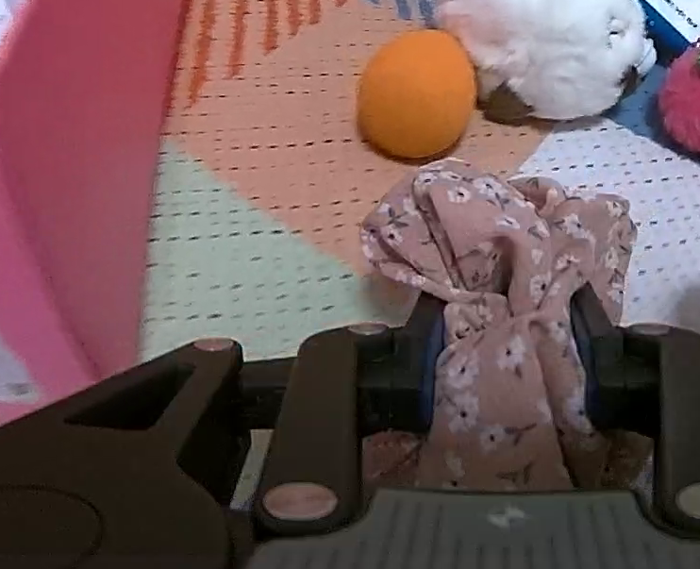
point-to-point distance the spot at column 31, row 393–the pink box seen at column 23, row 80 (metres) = 0.084
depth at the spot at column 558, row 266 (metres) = 0.137
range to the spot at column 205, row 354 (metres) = 0.103
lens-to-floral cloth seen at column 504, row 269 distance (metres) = 0.140
